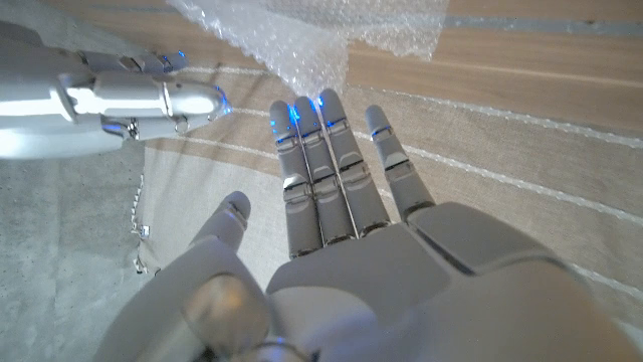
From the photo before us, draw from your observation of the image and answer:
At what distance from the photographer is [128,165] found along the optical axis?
0.873 meters

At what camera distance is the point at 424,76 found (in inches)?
15.02

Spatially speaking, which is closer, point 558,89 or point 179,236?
point 558,89

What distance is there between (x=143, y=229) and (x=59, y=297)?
0.301 meters

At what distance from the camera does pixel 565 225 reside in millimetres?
417

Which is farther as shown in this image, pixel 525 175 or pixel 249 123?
pixel 249 123

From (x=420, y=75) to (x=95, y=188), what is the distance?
3.502ft

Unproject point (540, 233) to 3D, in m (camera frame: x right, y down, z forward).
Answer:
(0.433, 0.084, 0.433)

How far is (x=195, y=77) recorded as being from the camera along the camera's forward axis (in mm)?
752

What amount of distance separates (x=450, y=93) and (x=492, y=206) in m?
0.231

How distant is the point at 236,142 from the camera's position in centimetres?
71.7

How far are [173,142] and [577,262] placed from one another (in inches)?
44.63

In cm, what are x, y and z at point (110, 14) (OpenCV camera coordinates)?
(-48.0, -36.7, 51.9)

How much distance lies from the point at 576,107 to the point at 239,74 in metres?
0.746

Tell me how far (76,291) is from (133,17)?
91.5 centimetres

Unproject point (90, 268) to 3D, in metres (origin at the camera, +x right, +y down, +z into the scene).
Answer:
(-0.863, 0.289, 0.854)

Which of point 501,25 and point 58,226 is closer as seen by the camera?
point 501,25

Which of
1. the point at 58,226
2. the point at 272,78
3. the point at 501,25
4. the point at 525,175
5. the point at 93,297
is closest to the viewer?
the point at 501,25

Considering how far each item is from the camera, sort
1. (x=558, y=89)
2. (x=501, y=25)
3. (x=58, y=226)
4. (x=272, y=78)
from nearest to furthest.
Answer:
(x=501, y=25)
(x=558, y=89)
(x=272, y=78)
(x=58, y=226)

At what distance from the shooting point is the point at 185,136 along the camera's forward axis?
31.74 inches

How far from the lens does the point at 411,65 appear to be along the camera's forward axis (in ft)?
1.167

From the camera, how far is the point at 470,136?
0.464m

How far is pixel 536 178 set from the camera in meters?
0.428
